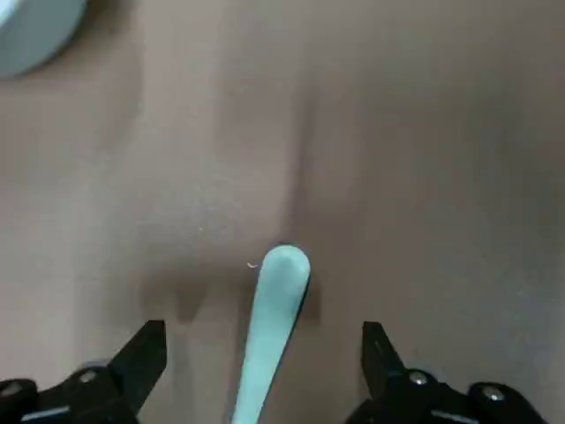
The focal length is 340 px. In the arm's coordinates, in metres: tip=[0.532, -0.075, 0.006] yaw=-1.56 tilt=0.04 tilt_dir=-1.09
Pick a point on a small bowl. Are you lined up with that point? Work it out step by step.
Small bowl: pixel (36, 26)
Going straight down, the gripper lands at: (266, 327)
Gap right in the image ≈ -0.078 m
Gap up in the image ≈ 0.122 m
Image right, in the arm's axes = (cos(yaw), sin(yaw)) = (cos(-1.56), sin(-1.56)) = (0.011, -1.000)
Image up, in the arm's axes = (-sin(yaw), cos(yaw)) = (1.000, 0.011)
Move = gap right × image right + gap up × image up = -0.078 × (0.011, -1.000) + 0.122 × (1.000, 0.011) = (0.121, 0.079) m
Goal = tip + move = (0.532, -0.075) + (0.121, 0.079) = (0.653, 0.004) m
Length of the move = √(0.121² + 0.079²) = 0.145 m
Lined up (within 0.02 m)? 0.145 ≥ 0.02, so no
